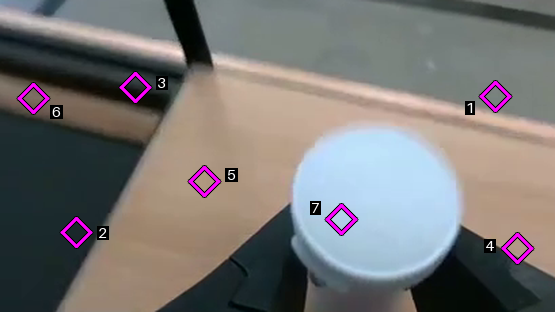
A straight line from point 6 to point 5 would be 13.0 centimeters long.
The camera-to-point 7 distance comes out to 7.3 centimeters.
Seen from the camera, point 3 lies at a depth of 20.9 centimeters.
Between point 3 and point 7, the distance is 16.1 centimeters.
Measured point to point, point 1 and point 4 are 123.5 centimeters apart.
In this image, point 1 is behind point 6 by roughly 98.2 centimeters.
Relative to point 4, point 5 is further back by 2.1 centimeters.
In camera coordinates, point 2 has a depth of 18.9 centimeters.
